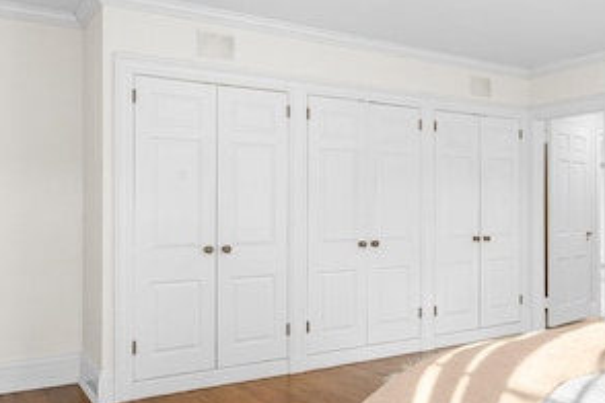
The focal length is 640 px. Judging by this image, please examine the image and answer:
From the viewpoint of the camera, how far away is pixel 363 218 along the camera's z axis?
5064 millimetres

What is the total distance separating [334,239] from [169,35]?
1.82 metres

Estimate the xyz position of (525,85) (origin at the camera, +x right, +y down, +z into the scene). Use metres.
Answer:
(2.12, -1.11, 5.81)

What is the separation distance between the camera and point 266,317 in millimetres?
4699

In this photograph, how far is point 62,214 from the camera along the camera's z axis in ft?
16.0

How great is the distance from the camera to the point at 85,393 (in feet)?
14.9

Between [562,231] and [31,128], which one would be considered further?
[562,231]

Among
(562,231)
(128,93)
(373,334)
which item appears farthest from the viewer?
(562,231)

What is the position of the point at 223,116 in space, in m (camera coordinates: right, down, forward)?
(-0.50, -0.58, 4.58)

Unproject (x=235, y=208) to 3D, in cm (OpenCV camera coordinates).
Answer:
(-42, 5, 461)

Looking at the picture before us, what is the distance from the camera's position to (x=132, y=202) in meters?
4.35

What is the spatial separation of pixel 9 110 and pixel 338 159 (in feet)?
7.19

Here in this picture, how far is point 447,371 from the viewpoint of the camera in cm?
177

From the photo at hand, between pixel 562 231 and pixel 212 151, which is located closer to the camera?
pixel 212 151

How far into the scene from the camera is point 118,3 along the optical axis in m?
4.30

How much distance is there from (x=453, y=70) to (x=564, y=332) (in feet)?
12.7

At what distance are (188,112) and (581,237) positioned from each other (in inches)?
164

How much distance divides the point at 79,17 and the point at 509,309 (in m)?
4.18

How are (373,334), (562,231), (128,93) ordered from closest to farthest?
(128,93) → (373,334) → (562,231)

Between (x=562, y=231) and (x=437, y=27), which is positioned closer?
(x=437, y=27)

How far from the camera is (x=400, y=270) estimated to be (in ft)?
17.2

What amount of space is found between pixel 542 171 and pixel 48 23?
4.20m

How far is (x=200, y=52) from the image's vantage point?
4.54 metres
